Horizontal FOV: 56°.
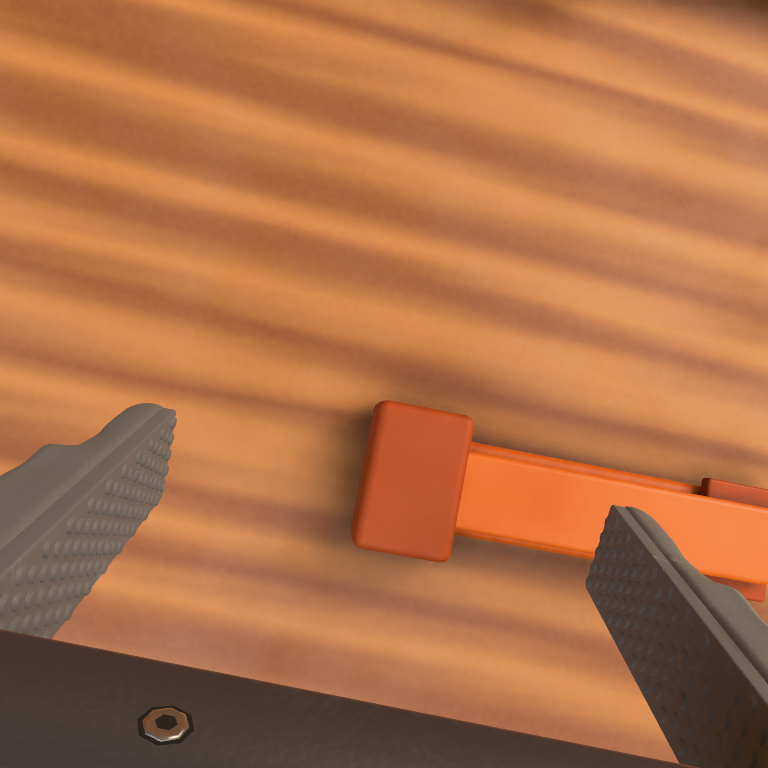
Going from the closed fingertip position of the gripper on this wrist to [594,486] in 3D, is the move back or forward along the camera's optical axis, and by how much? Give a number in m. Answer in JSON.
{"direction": "forward", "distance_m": 0.038}

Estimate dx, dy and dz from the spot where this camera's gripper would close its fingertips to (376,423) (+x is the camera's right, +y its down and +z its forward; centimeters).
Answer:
(-0.3, -1.8, 3.2)

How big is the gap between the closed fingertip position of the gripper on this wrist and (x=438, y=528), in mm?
37

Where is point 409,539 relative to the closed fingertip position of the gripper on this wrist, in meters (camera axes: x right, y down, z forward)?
(0.007, 0.016, 0.030)

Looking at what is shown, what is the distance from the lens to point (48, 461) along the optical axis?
0.434 feet

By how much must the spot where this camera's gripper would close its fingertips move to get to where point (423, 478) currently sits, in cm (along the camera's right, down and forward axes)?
(1.1, -0.1, 3.1)

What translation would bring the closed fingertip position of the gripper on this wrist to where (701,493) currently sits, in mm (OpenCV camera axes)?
(102, 6, 51)

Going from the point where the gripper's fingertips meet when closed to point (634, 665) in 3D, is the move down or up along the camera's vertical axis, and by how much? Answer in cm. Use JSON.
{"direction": "down", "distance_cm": 3.0}

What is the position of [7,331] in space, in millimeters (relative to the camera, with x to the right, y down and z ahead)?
(-117, -16, 224)

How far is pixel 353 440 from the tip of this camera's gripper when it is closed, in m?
0.052

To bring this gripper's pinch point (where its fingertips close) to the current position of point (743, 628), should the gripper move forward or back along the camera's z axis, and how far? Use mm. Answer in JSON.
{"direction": "back", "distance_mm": 54}

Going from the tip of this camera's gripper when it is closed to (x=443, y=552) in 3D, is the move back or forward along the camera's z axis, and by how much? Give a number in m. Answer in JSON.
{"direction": "forward", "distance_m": 0.031}

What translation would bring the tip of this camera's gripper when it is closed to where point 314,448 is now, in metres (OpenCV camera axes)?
(-0.023, -0.009, 0.048)

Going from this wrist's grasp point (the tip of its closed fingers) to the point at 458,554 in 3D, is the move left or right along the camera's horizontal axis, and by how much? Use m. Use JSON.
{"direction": "right", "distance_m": 0.024}

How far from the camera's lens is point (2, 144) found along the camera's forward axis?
22.7 centimetres

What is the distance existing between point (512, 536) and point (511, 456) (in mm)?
26

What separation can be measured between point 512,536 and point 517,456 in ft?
0.086

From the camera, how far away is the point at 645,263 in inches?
9.70

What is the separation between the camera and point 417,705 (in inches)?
9.10

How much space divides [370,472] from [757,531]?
0.405 feet
